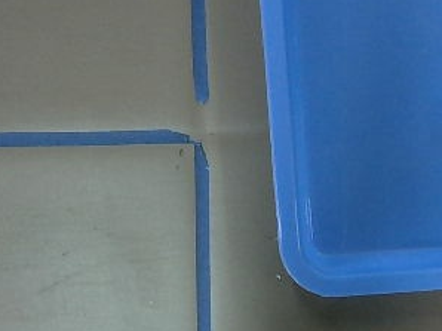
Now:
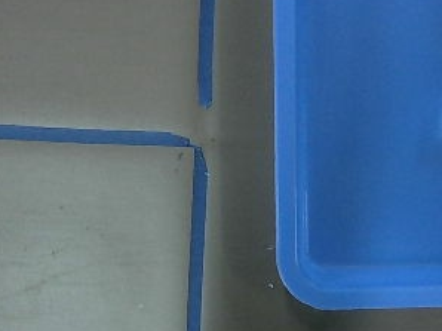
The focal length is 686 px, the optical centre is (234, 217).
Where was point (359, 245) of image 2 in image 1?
[365, 231]
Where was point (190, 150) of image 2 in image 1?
[190, 146]
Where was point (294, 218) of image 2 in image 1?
[294, 206]
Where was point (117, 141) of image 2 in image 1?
[119, 142]
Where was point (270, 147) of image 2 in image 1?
[269, 138]
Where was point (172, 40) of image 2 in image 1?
[167, 39]
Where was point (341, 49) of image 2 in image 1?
[334, 36]
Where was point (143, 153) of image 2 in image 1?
[144, 152]
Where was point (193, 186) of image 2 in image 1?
[195, 181]
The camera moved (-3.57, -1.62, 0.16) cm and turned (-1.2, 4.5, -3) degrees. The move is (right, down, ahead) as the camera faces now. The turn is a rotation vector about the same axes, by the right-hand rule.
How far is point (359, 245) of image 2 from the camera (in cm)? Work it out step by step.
In image 1: (365, 231)
Lens distortion: small
Without the rotation = (365, 231) rotated by (1.2, -4.5, 3) degrees = (309, 222)
Parallax in x = 309 − 359 = -50 px
Pixels from centre = 309 − 234 = 75 px
Depth = (focal length × move right − pixels from centre × move ahead) ÷ parallax = (686 × (-3.57) − 75 × 0.16) ÷ (-50) = (-2449.02 − 12) ÷ (-50) = -2461.02 ÷ (-50) = 49.2 cm
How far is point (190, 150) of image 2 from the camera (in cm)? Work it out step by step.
In image 1: (190, 146)
Lens distortion: small
Without the rotation = (190, 146) rotated by (1.2, -4.5, 3) degrees = (140, 127)
Parallax in x = 140 − 190 = -50 px
Pixels from centre = 140 − 234 = -94 px
Depth = (focal length × move right − pixels from centre × move ahead) ÷ parallax = (686 × (-3.57) − (-94) × 0.16) ÷ (-50) = (-2449.02 − (-15.04)) ÷ (-50) = -2433.98 ÷ (-50) = 48.7 cm
